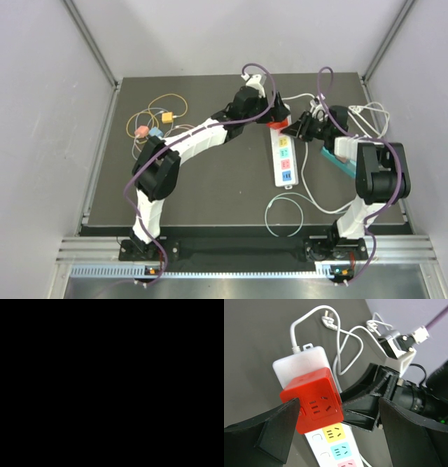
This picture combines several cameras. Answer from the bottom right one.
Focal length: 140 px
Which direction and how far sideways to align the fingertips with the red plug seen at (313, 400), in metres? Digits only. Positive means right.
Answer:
-0.028
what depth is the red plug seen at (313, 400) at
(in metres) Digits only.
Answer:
0.150
